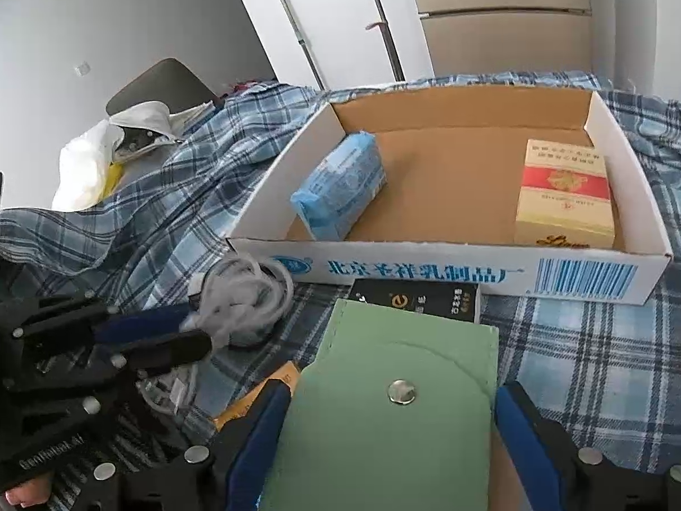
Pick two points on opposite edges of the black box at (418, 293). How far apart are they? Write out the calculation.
True span ≈ 6.4 cm
Edge pixels: (353, 282), (478, 304)
Apparent span = √((478 − 353)² + (304 − 282)²) = 127 px
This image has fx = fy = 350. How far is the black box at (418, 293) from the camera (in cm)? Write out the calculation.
Distance = focal length × true span / apparent span = 350 × 6.4 / 127 = 17.6 cm
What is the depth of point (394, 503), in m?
0.089
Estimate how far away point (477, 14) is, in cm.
74.7
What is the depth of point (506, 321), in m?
0.167
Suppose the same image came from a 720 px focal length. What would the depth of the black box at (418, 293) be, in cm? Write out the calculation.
Distance = focal length × true span / apparent span = 720 × 6.4 / 127 = 36.3 cm
